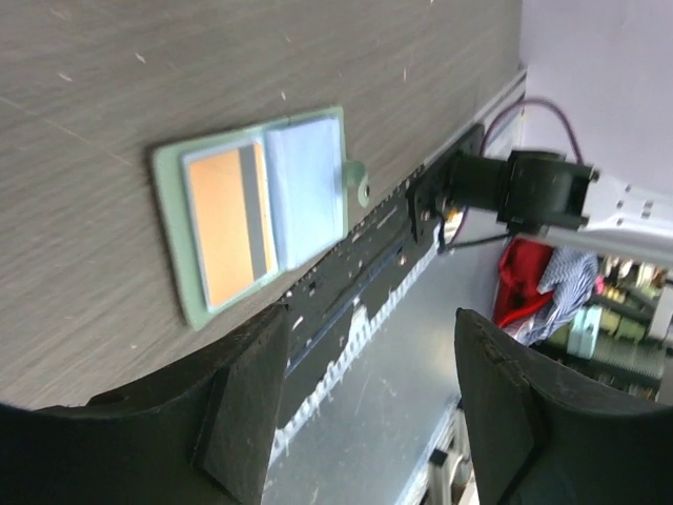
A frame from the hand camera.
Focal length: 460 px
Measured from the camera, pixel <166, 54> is 22 cm away.
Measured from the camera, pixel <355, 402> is 46 cm away.
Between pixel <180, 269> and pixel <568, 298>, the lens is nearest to pixel <180, 269>.
